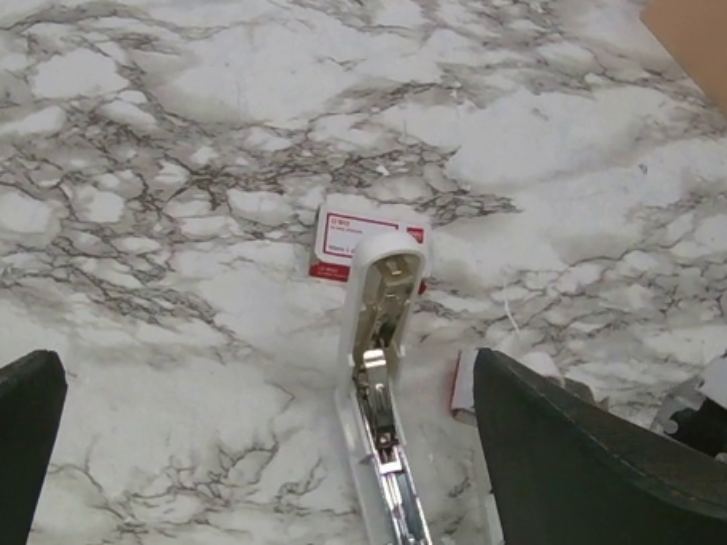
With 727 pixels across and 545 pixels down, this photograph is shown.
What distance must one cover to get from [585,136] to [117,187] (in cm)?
31.5

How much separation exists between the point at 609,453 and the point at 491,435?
0.048m

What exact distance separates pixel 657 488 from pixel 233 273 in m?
0.328

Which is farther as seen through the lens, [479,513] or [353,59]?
[353,59]

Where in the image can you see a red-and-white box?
[367,236]

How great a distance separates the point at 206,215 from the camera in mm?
400

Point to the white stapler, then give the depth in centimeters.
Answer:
(385, 402), 33.9 centimeters

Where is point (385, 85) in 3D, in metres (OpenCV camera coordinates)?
(0.013, -0.127, 0.472)

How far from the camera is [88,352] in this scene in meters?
0.350

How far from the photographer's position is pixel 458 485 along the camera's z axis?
1.204 ft

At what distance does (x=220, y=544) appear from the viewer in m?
0.327

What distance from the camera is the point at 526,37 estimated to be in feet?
1.710

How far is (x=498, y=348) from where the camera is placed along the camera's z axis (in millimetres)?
407

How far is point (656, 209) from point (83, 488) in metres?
0.392

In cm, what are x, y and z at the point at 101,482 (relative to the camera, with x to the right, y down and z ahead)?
(-12.8, 10.3, 32.5)

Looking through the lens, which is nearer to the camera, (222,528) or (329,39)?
(222,528)

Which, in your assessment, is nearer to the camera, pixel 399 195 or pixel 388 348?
pixel 388 348

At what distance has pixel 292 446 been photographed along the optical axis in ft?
1.165

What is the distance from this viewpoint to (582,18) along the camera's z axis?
0.543 m
